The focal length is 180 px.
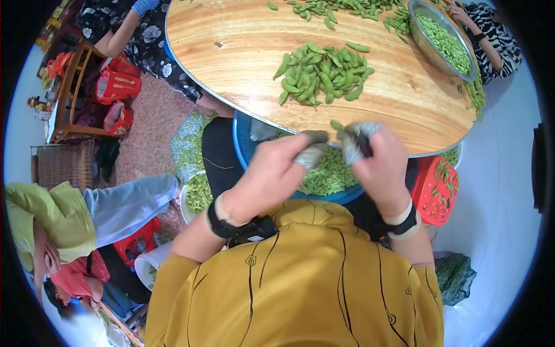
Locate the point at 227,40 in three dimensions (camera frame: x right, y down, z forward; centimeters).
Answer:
(-10.0, -26.9, 29.4)

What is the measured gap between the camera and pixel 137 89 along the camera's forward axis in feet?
3.609

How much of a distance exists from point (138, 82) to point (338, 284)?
1.842 metres

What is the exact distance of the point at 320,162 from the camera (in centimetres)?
47.7

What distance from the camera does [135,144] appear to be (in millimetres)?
1163

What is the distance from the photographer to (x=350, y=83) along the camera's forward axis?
260mm

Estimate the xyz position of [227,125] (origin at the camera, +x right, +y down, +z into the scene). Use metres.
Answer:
(-0.139, -0.125, 0.496)

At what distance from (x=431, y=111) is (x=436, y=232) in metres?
2.250

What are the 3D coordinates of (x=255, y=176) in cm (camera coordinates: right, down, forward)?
(-2.2, 0.9, 20.1)

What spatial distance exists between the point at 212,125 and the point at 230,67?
22.7 cm

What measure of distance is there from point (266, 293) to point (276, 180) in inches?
4.90

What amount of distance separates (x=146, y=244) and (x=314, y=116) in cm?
144.7

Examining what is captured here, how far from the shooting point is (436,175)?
53.1cm

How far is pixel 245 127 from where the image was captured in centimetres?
47.5

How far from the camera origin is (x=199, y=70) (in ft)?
1.007

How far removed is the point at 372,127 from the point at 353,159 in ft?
0.159

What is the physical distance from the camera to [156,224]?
3.710 feet

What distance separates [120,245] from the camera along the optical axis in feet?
2.516
